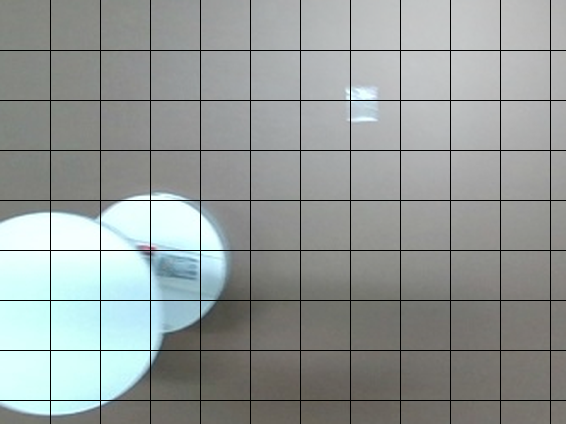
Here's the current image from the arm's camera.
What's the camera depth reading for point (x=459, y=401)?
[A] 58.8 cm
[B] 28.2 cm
A
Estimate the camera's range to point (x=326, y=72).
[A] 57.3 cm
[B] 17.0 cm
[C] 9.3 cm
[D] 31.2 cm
A
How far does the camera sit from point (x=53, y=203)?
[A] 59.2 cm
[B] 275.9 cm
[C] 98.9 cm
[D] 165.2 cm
A
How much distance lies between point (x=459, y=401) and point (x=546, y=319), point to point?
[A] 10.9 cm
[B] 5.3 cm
A
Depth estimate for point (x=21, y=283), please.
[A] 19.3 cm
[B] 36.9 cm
B
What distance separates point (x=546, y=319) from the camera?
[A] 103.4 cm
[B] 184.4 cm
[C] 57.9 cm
C
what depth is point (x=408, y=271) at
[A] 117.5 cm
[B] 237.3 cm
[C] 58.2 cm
C
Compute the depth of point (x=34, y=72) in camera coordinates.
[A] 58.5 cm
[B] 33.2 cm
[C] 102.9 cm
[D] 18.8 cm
A
